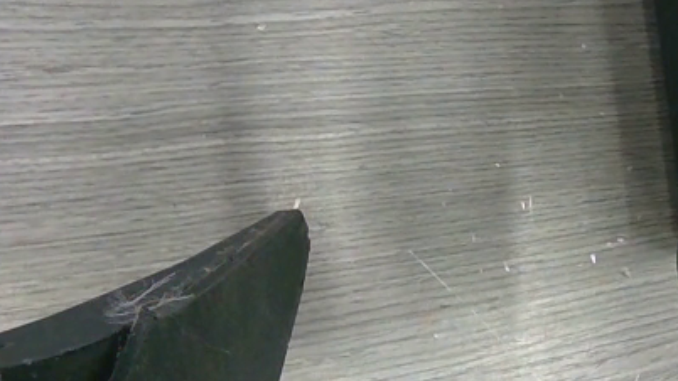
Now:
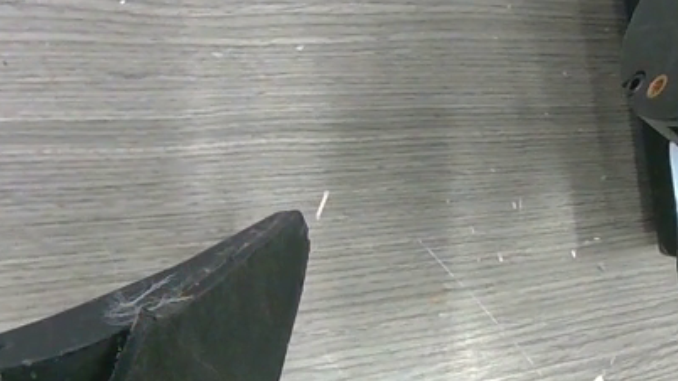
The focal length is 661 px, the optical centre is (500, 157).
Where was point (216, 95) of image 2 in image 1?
[160, 89]
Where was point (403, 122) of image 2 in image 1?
[389, 112]
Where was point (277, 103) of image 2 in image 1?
[235, 96]
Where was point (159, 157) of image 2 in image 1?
[93, 166]
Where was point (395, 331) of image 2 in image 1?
[383, 356]
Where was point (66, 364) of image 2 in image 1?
on the gripper
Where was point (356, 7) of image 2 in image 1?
out of view
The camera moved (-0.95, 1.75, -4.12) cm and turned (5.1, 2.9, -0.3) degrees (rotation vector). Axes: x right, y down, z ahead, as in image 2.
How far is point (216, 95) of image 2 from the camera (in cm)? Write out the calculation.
In image 1: (160, 89)
Lens distortion: small
With the camera's turn undone = (160, 89) rotated by (-5.1, -2.9, 0.3) degrees = (119, 145)
Parallax in x = 119 - 216 = -97 px
Pixels from centre = 119 - 500 = -381 px
Depth = (focal length × move right - pixels from centre × move ahead) / parallax = (661 × (-0.95) - (-381) × (-4.12)) / (-97) = (-627.95 - 1569.72) / (-97) = -2197.67 / (-97) = 22.7 cm
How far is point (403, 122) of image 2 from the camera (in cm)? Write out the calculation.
In image 1: (389, 112)
Lens distortion: small
With the camera's turn undone = (389, 112) rotated by (-5.1, -2.9, 0.3) degrees = (355, 170)
Parallax in x = 355 - 403 = -48 px
Pixels from centre = 355 - 500 = -145 px
Depth = (focal length × move right - pixels from centre × move ahead) / parallax = (661 × (-0.95) - (-145) × (-4.12)) / (-48) = (-627.95 - 597.4) / (-48) = -1225.35 / (-48) = 25.5 cm
